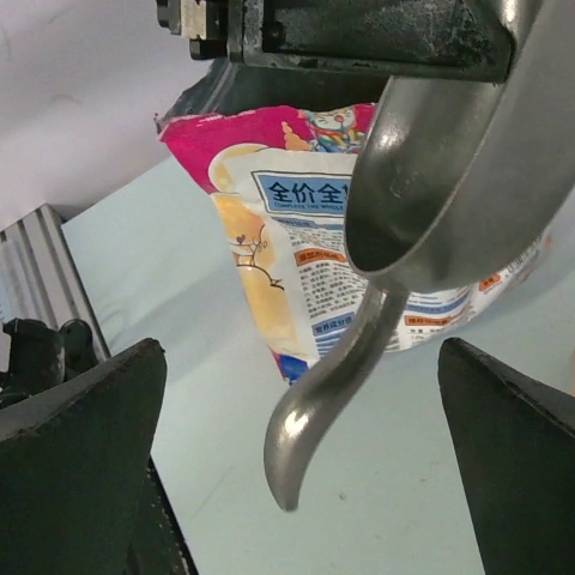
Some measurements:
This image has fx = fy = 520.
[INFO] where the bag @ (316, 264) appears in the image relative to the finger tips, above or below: above
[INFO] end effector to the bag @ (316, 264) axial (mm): 181
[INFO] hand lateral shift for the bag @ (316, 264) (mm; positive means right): 12
